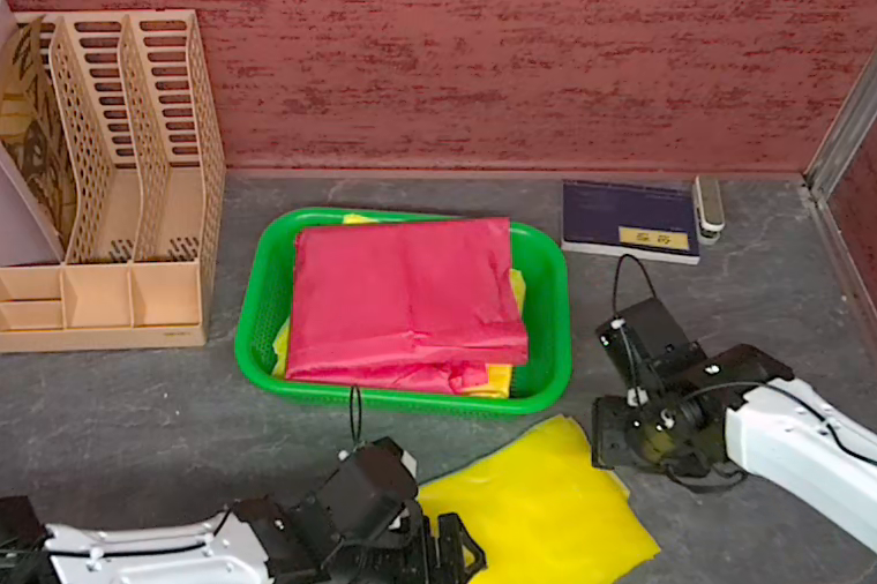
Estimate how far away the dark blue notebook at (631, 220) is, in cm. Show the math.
True span ≈ 18.5 cm
Edge pixels: (564, 216), (698, 225)
Apparent span = √((698 - 564)² + (225 - 216)²) = 134 px
Focal length ≈ 840 px
Depth = focal length × true span / apparent span = 840 × 18.5 / 134 = 116.0 cm
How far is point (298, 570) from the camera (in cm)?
62.2
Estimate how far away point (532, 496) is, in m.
0.909
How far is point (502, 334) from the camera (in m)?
0.931
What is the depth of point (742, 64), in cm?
112.4
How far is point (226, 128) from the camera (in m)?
1.197
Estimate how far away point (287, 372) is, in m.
0.943
